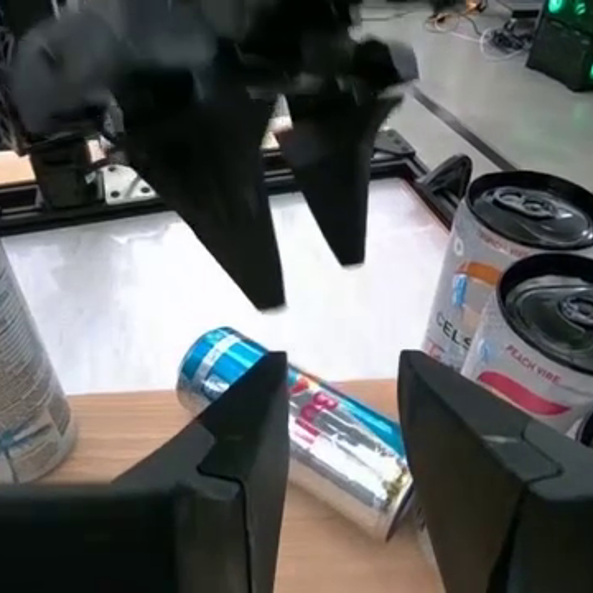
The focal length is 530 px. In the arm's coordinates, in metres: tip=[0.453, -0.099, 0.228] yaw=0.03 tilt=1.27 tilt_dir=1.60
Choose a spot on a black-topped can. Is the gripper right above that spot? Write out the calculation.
Black-topped can: pixel (578, 336)
Spot straight below the gripper: (336, 457)
Error right in the picture ≈ 0.074 m
Error up in the picture ≈ 0.041 m
Picture right, in the arm's axes = (cos(yaw), sin(yaw)) = (cos(0.03), sin(0.03)) = (1.000, 0.030)
Picture up, in the arm's axes = (-sin(yaw), cos(yaw)) = (-0.030, 1.000)
Move = error right * picture right + error up * picture up = 0.074 * (1.000, 0.030) + 0.041 * (-0.030, 1.000) = (0.073, 0.043) m
New position = tip + move = (0.453, -0.099) + (0.073, 0.043) = (0.526, -0.056) m
Distance to move = sqrt(0.073^2 + 0.043^2) = 0.085 m
Lined up (within 0.02 m)? 0.085 >= 0.02, so no
